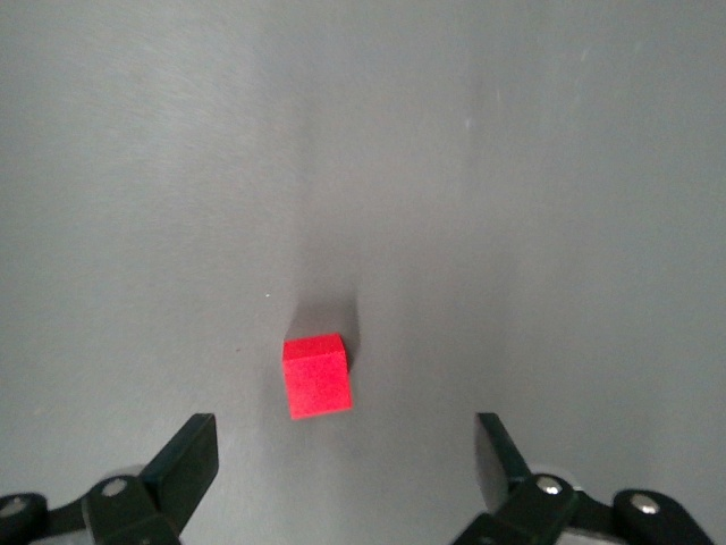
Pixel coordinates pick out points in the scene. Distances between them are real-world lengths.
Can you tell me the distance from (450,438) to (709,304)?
0.688 ft

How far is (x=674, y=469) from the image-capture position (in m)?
0.332

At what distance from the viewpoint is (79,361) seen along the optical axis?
252mm

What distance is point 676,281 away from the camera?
30.5 cm

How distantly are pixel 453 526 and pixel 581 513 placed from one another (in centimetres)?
24.8

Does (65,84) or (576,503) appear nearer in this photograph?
(576,503)

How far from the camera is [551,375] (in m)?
0.303

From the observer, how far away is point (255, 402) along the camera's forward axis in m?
0.273

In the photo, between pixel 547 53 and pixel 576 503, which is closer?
pixel 576 503

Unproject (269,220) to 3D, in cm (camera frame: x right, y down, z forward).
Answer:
(-5.6, -3.1, 25.6)

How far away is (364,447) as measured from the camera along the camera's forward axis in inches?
11.43

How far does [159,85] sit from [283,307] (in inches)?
5.50

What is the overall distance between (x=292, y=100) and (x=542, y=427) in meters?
0.272

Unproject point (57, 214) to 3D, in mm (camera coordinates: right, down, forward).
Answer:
(-169, -33, 238)

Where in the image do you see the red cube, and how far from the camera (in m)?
(317, 376), 0.237 m

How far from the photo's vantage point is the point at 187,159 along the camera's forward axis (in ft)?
0.800

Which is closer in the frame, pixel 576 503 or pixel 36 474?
pixel 576 503

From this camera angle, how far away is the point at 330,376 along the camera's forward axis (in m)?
0.238
